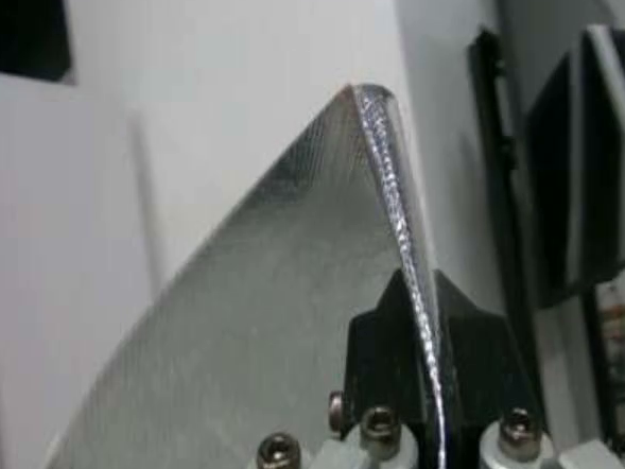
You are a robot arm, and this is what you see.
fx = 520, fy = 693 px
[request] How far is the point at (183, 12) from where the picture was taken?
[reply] 1.381 m
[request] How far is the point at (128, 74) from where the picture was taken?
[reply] 1.558 m
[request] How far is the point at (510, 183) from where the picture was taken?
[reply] 0.929 m
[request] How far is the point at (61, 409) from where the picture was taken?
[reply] 1.265 m
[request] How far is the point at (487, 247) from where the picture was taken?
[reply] 1.076 m
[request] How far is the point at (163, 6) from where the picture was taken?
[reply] 1.435 m
